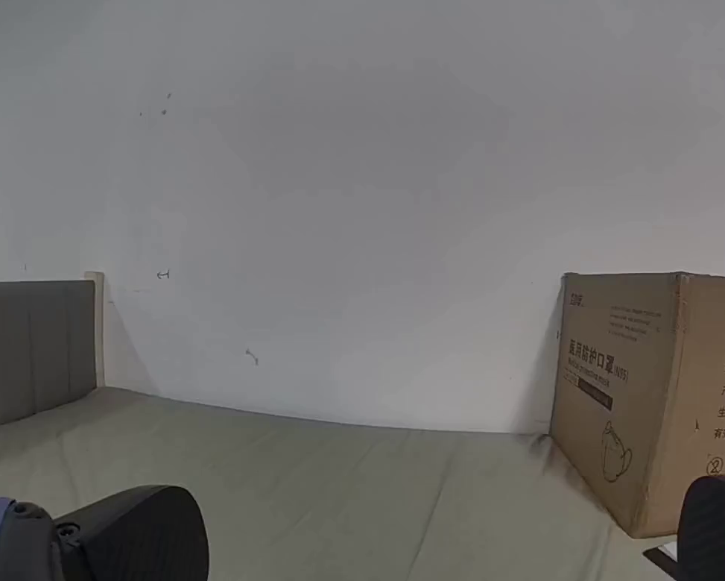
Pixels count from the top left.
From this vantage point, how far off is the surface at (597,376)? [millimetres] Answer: 857
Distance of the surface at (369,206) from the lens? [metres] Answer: 1.227
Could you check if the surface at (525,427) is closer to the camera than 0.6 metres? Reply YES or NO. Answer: NO
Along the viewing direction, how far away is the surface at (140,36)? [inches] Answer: 51.8
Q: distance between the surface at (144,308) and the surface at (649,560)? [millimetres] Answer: 1499
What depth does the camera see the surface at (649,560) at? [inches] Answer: 19.5
